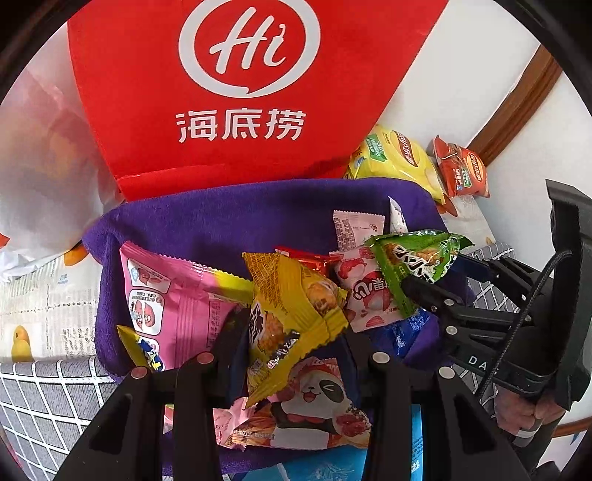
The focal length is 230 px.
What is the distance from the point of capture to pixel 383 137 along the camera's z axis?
25.7 cm

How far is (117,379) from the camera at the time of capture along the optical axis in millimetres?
96

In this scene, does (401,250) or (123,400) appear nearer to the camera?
(123,400)

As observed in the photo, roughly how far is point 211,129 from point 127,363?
6.79 inches

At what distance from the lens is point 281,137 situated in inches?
6.37

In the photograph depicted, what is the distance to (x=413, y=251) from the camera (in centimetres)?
16.2

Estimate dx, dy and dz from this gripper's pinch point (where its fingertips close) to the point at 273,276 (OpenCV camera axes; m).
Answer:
(-0.007, -0.027, -0.036)

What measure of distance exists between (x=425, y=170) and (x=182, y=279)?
0.34 meters

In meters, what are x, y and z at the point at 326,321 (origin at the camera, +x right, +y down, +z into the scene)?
(0.012, 0.021, 0.072)

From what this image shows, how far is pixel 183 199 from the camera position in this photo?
16.8cm

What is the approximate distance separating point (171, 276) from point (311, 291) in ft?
0.27

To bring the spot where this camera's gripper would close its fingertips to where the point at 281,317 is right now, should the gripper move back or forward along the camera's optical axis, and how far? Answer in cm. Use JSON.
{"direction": "back", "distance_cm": 4.9}

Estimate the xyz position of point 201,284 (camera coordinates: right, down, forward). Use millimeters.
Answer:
(-51, 16, 122)

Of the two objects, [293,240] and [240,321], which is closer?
[240,321]

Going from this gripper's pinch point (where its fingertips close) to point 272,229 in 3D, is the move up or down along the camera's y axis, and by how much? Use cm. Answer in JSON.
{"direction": "up", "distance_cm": 6.0}

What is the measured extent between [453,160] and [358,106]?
322 mm

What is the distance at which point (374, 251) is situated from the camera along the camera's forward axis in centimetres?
18.3

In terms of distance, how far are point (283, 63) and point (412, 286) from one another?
180 millimetres

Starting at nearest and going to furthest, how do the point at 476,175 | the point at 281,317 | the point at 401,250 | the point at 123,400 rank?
the point at 123,400, the point at 281,317, the point at 401,250, the point at 476,175

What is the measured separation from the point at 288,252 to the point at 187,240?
0.09m

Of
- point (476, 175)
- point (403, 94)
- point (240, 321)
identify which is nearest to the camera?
point (240, 321)

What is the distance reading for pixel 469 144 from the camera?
1.299 ft

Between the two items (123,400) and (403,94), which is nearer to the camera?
(123,400)

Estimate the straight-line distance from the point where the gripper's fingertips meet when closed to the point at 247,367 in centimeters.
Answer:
4.7

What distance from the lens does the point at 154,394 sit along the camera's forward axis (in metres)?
0.06

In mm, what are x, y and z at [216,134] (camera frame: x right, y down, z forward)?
(-56, -91, 145)

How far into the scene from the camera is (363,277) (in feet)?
0.58
